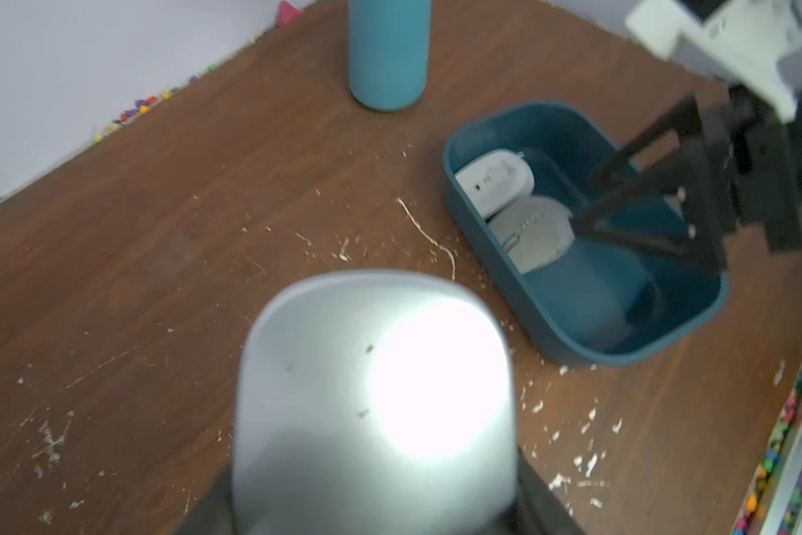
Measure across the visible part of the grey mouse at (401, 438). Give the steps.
True size ≈ 5.3 cm
Edges: (233, 438), (515, 438)
Apparent size = 515 − 233 = 282 px
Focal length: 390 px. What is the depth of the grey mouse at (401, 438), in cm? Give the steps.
Depth = focal length × true size / apparent size = 390 × 5.3 / 282 = 7.3 cm
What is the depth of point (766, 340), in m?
0.355
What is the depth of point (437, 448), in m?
0.071
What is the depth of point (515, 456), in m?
0.073
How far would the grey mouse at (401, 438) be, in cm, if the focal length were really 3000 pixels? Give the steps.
Depth = focal length × true size / apparent size = 3000 × 5.3 / 282 = 56.4 cm
